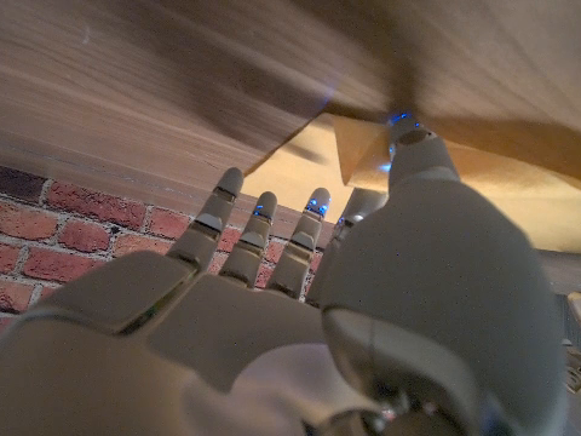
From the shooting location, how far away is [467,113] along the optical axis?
11.4 cm

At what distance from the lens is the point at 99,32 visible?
0.126 metres

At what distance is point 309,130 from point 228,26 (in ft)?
0.222

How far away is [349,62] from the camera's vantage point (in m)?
0.105

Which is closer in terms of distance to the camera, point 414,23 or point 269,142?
point 414,23

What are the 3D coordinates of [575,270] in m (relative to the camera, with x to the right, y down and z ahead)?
(0.371, 0.063, 0.335)

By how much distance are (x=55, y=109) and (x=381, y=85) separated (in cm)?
25.5

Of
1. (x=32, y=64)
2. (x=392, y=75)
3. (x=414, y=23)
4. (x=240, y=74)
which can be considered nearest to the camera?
(x=414, y=23)

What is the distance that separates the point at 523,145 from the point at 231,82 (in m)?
0.143

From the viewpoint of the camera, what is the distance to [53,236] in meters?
0.613

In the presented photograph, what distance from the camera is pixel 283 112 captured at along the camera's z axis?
148mm

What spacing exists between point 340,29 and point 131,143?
0.798 ft

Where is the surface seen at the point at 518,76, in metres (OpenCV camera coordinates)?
(0.079, -0.045, 0.091)

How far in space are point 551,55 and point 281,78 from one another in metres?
0.095

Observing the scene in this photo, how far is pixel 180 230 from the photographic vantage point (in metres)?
0.693

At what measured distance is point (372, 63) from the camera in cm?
10.2

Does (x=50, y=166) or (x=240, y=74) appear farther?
(x=50, y=166)

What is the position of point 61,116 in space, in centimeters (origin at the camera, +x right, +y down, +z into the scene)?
(-19.4, -7.9, 23.8)

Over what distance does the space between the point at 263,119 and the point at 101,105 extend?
127 mm

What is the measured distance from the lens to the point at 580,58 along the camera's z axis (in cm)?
8.0

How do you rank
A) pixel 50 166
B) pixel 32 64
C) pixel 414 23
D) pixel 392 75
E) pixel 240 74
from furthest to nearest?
pixel 50 166 → pixel 32 64 → pixel 240 74 → pixel 392 75 → pixel 414 23

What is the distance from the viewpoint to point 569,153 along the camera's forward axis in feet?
0.398

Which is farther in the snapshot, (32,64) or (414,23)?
(32,64)
